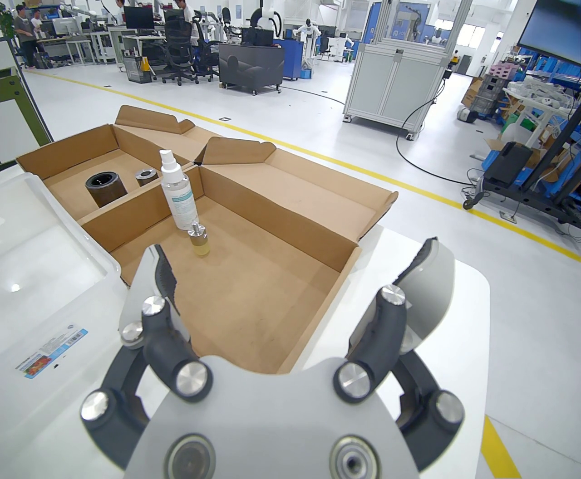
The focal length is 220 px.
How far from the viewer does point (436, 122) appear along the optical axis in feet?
10.67

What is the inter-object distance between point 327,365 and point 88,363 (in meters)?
0.30

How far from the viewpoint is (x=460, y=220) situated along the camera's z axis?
1.50 metres

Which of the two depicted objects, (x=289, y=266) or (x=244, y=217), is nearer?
(x=289, y=266)

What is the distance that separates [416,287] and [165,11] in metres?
5.26

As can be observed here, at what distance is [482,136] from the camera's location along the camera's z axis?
2972 mm

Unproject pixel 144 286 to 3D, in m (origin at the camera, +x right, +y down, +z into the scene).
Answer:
(-0.059, 0.024, 0.091)

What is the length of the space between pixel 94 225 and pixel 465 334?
544 mm

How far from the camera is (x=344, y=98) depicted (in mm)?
3879

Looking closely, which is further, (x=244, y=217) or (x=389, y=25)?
(x=389, y=25)

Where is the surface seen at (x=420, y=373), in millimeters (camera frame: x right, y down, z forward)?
(49, 51, 74)

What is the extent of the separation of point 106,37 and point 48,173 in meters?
6.40

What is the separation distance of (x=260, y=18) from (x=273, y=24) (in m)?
0.25

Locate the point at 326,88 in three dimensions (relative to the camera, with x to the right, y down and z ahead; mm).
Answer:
(868, -2925, 4366)

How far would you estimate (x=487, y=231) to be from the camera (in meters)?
1.44

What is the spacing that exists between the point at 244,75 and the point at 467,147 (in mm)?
3271

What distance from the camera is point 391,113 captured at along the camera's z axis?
2.55m

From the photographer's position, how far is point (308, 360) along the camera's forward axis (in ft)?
0.84

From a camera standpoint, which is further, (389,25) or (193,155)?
(389,25)

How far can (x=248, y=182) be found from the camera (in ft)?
1.28

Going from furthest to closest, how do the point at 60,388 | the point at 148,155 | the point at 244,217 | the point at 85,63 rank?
the point at 85,63 → the point at 148,155 → the point at 244,217 → the point at 60,388

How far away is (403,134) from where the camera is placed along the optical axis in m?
2.70

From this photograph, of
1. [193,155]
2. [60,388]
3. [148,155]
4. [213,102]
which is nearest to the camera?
[60,388]
